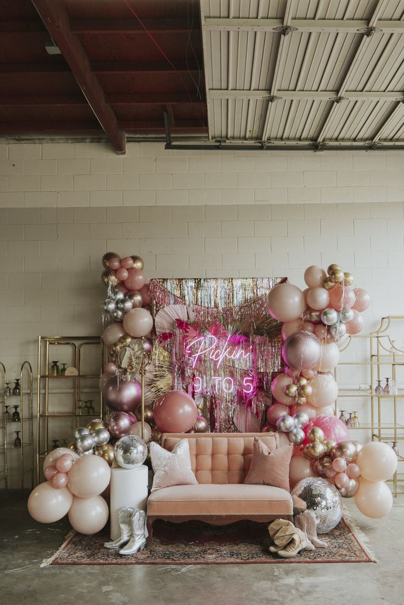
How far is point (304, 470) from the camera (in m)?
4.809
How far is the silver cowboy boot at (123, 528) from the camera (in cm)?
427.3
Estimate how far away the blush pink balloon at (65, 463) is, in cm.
431.2
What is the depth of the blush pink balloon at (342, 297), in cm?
509.8
